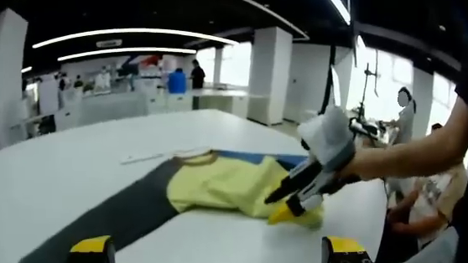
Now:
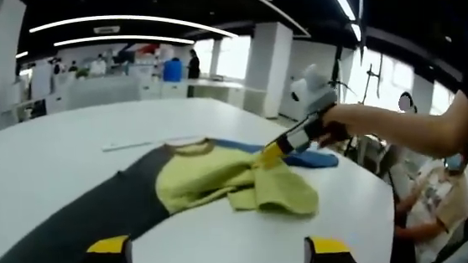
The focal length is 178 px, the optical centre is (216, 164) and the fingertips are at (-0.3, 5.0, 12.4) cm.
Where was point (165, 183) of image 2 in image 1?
[176, 191]
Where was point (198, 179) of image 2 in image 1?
[205, 187]
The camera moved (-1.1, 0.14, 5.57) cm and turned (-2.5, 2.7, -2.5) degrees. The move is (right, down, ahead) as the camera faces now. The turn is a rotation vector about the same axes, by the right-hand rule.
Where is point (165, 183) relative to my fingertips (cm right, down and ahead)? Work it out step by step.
In image 1: (176, 191)
Lens distortion: small
Corrected for the turn = (176, 191) rotated by (2.5, -2.7, 2.5) degrees = (166, 181)
Parallax in y = 181 − 183 = -2 px, too small to triangulate
Estimated depth ≈ 30.0 cm
Right of the camera ≈ -8.9 cm
Down from the camera ≈ 3.3 cm
Offset = (right, down, depth) − fingertips = (-8.9, 3.3, 30.0) − (-0.3, 5.0, 12.4) = (-8.6, -1.7, 17.6) cm
Would closing now pinch that exact spot? no
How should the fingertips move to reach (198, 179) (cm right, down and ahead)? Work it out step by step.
In image 1: (205, 187)
Lens distortion: small
Corrected for the turn = (205, 187) rotated by (2.5, -2.7, 2.5) degrees = (196, 179)
Parallax in x = 196 − 198 = -2 px, too small to triangulate
Estimated depth ≈ 28.6 cm
Right of the camera = (x − centre x) × depth ÷ focal length = (198 − 216) × 28.6 ÷ 178 = -2.9 cm
Down from the camera = (y − centre y) × depth ÷ focal length = (179 − 164) × 28.6 ÷ 178 = 2.4 cm
Offset = (right, down, depth) − fingertips = (-2.9, 2.4, 28.6) − (-0.3, 5.0, 12.4) = (-2.6, -2.6, 16.2) cm
Would closing now pinch that exact spot? no
